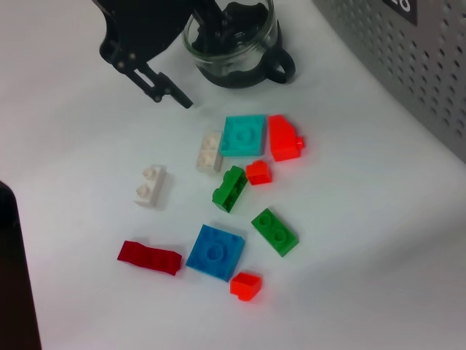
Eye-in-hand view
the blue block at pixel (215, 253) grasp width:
3 centimeters
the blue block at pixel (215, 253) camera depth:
30 centimeters
